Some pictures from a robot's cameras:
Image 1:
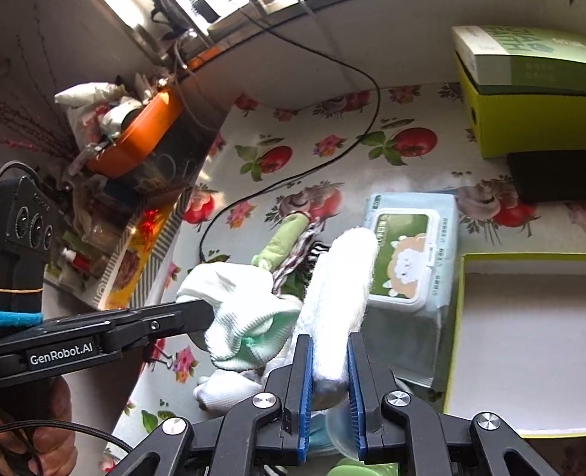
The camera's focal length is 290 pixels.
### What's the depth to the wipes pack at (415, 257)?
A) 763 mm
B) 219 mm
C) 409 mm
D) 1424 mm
B)

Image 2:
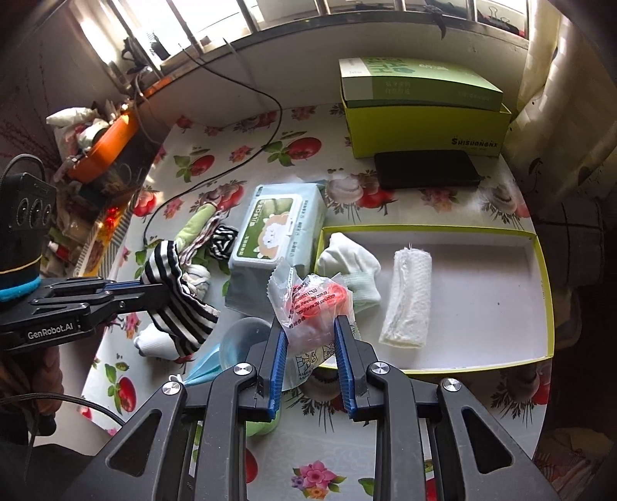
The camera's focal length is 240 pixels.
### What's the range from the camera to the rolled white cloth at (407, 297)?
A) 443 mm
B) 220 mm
B)

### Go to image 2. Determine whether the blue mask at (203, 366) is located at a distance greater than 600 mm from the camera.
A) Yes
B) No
B)

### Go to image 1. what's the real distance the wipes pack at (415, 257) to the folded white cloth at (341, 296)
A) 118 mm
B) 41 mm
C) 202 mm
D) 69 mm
A)

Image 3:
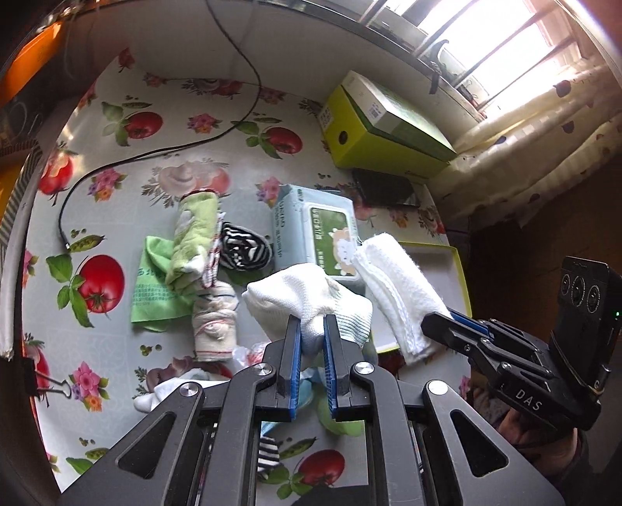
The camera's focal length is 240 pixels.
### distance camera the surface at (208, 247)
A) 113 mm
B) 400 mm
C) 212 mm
C)

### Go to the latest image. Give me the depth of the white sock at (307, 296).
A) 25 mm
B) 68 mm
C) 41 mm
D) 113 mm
D)

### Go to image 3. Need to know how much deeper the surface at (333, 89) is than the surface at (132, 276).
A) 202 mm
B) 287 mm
A)

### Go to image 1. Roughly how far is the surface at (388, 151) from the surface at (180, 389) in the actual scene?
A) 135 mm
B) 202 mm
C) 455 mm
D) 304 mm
C)

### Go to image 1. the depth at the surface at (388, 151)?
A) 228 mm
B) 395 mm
B)

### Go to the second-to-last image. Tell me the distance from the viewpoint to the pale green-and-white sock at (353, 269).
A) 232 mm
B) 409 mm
A)

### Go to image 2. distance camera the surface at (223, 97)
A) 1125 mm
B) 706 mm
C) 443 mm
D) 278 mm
C)

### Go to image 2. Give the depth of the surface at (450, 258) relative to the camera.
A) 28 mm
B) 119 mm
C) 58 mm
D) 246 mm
D)

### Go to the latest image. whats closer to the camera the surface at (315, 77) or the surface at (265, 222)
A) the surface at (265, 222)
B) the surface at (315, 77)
A)

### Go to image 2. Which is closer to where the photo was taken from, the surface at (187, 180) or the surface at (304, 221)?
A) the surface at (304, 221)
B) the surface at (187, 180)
A)

